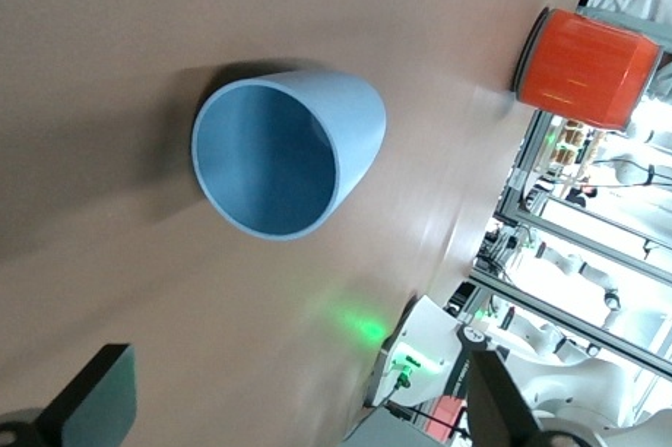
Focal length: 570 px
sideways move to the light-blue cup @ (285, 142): left 21 mm
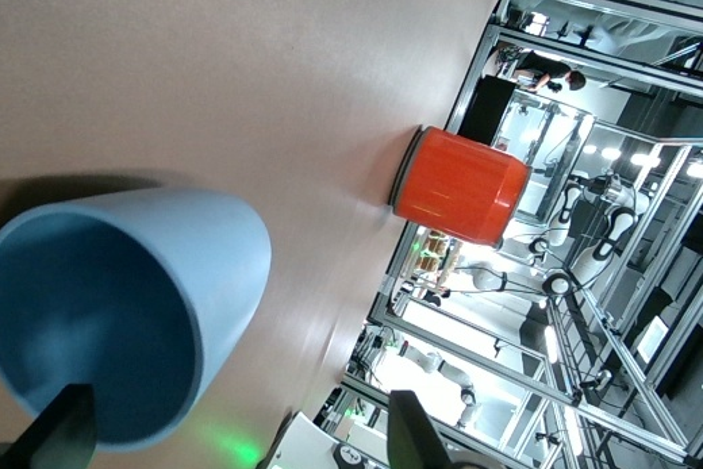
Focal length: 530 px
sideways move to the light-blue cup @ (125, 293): left 51 mm
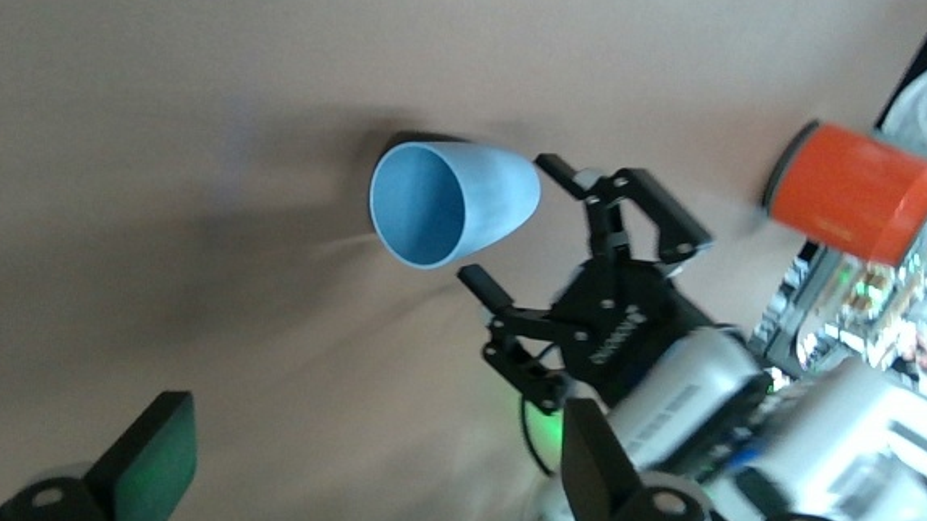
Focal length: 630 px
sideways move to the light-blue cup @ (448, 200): right 30 mm
